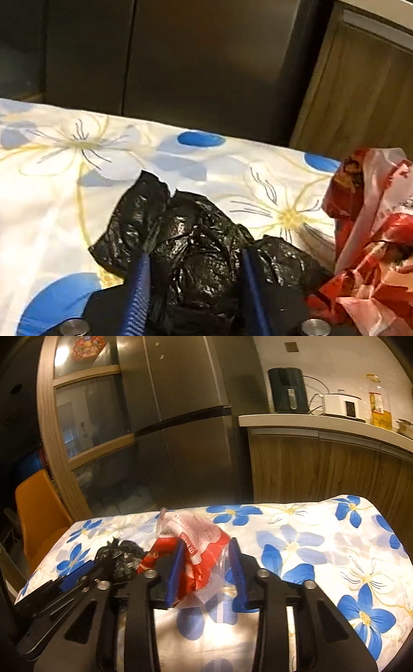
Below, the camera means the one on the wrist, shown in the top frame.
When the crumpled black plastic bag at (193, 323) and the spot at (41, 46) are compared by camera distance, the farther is the spot at (41, 46).
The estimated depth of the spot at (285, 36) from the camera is 0.623 meters.
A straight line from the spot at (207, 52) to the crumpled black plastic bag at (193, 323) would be 0.661 meters long.
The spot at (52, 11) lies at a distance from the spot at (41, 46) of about 0.158 meters.
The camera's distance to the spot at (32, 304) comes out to 0.135 meters.
